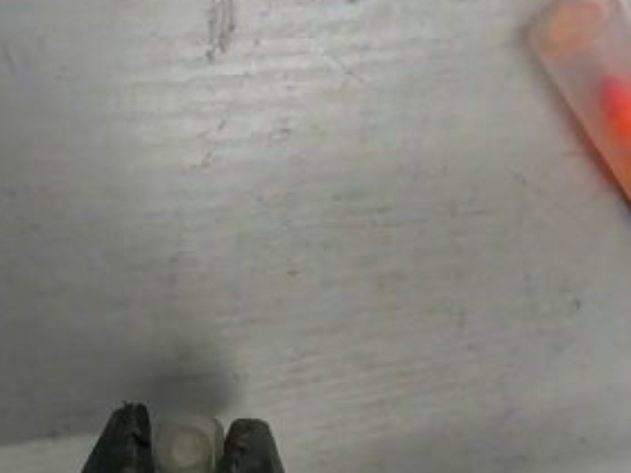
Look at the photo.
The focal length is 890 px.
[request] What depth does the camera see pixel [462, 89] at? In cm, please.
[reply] 14.1cm
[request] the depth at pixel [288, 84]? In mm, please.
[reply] 130mm
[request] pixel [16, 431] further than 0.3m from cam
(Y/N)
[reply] N
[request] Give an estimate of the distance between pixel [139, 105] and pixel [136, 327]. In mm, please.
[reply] 37mm
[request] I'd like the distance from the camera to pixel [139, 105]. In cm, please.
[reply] 12.4cm
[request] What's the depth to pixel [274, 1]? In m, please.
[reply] 0.124m
